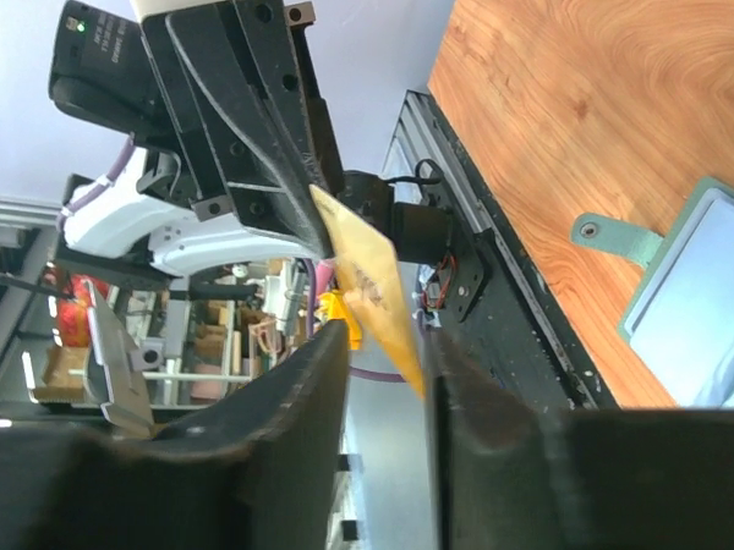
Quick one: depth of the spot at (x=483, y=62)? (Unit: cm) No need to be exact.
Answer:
Its depth is about 54 centimeters.
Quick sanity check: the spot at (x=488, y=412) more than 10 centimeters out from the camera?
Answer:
no
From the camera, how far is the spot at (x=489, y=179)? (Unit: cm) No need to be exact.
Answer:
It's 50 centimeters away.
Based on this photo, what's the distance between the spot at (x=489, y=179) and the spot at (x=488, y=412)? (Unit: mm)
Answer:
Around 446 millimeters.
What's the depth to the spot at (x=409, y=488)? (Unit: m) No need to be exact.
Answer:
Somewhere near 0.61 meters.
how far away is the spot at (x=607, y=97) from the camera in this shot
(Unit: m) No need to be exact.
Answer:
0.35 meters from the camera.
